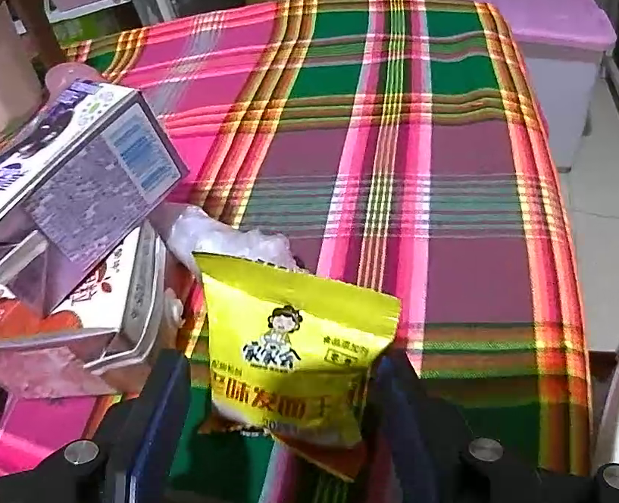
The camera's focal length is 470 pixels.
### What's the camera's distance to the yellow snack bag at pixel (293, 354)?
About 109 millimetres.

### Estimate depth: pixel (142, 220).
145 millimetres.

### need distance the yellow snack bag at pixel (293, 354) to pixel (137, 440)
Around 43 millimetres.

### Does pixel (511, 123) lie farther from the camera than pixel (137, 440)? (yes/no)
yes

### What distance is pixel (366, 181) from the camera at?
189 millimetres from the camera.

